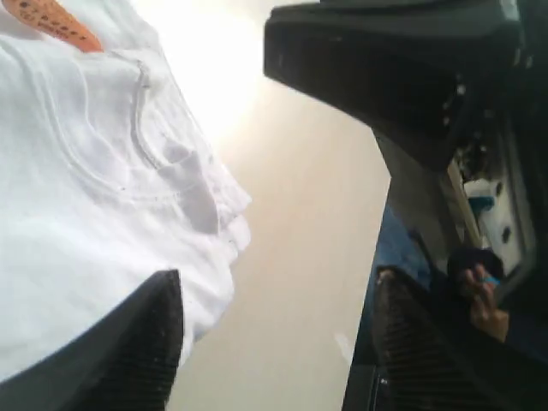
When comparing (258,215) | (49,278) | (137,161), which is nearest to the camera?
(49,278)

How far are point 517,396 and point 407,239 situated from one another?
3.952 ft

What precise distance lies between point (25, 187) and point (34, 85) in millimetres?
51

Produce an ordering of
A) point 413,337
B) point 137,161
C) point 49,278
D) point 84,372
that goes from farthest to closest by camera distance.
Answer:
point 137,161 > point 49,278 > point 413,337 > point 84,372

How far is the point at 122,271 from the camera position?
0.22 meters

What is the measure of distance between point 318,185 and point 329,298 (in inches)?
4.73

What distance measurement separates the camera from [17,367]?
16.8 centimetres

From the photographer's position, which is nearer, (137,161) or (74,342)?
(74,342)

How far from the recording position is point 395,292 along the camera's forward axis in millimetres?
100

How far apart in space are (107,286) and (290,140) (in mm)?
258

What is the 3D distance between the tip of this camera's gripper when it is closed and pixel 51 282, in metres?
0.12

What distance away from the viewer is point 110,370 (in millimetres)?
72

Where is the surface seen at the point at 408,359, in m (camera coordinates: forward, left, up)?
(0.094, -0.030, -0.038)

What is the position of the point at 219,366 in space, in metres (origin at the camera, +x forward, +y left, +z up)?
(0.266, 0.033, -0.112)

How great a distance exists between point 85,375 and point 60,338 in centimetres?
13.7

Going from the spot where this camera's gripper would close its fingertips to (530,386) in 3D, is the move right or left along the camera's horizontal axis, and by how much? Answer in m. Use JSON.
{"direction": "right", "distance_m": 0.036}

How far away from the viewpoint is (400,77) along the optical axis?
0.11 m

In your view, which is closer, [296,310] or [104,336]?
[104,336]

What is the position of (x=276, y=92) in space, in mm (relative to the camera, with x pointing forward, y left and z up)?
(425, -4, 94)

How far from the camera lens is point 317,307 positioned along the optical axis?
392mm

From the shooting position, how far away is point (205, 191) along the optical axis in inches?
11.38

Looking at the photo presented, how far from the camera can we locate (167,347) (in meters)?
0.10

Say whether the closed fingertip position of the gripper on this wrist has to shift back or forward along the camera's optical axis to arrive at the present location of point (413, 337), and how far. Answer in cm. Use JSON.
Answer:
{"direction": "back", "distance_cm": 2.9}

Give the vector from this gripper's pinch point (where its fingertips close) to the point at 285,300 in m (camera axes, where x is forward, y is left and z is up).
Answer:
(0.230, -0.009, -0.062)

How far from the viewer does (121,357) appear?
0.252ft

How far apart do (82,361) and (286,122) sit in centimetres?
37.1

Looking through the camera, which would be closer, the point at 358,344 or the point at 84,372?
the point at 84,372
